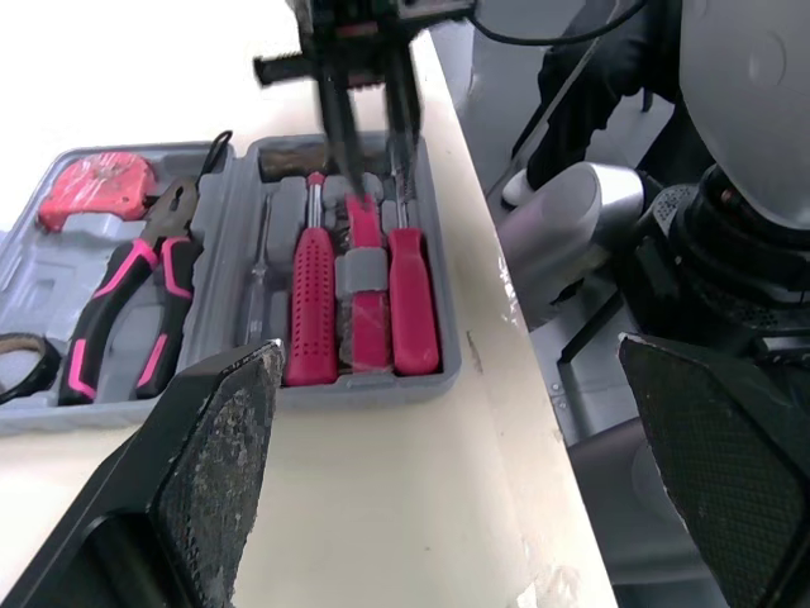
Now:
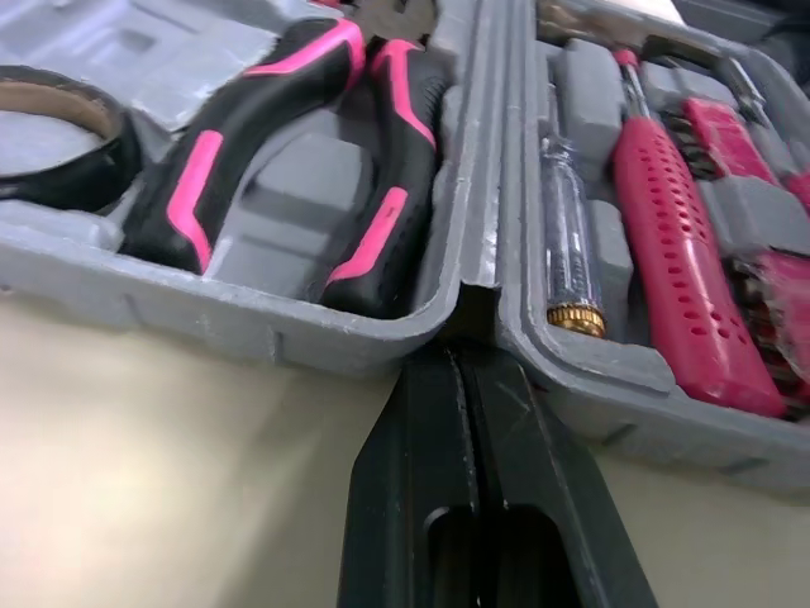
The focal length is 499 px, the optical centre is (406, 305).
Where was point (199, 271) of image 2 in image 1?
[90, 401]
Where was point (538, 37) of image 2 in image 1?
[264, 180]
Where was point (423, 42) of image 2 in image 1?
[187, 227]
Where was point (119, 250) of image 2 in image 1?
[58, 403]
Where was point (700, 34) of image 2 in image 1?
[363, 144]
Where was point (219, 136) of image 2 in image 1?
[84, 340]
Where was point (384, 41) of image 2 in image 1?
[164, 238]
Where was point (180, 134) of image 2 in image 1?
[70, 341]
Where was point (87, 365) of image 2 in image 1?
[64, 445]
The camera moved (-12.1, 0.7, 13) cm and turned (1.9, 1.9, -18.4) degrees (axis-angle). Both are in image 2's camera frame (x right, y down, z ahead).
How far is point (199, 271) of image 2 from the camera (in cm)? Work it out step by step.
Match in image 1: (90, 401)
Lens distortion: small
Corrected for the turn = (90, 401) rotated by (-1.9, -1.9, 18.4) degrees = (48, 310)
Disparity in x = 48 - 199 = -151 px
Pixels from centre = 48 - 406 = -358 px
Depth = (focal length * move right - pixels from centre * move ahead) / disparity = (499 * (-12.1) - (-358) * 13) / (-151) = (-6037.9 - (-4654)) / (-151) = -1383.9 / (-151) = 9.2 cm
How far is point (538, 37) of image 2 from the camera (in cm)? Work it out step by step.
Match in image 1: (264, 180)
Lens distortion: small
Corrected for the turn = (264, 180) rotated by (-1.9, -1.9, 18.4) degrees = (292, 155)
Disparity in x = 292 - 538 = -246 px
Pixels from centre = 292 - 406 = -114 px
Depth = (focal length * move right - pixels from centre * move ahead) / disparity = (499 * (-12.1) - (-114) * 13) / (-246) = (-6037.9 - (-1482)) / (-246) = -4555.9 / (-246) = 18.5 cm
